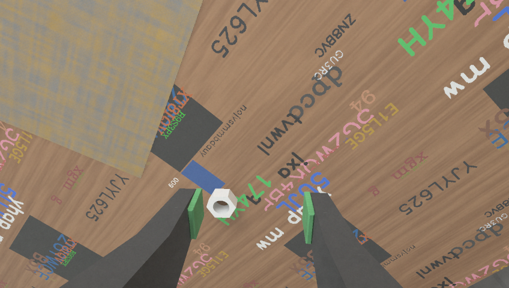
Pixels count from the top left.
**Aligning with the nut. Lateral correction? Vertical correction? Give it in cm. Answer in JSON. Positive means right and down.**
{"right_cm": -3.1, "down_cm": 6.7}

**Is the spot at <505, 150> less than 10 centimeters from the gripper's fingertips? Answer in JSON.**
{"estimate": false}

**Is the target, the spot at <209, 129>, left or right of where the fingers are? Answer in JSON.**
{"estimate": "left"}

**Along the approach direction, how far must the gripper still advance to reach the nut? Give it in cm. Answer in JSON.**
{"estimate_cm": 9.0}

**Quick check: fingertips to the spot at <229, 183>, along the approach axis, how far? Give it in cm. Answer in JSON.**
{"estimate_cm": 9.3}

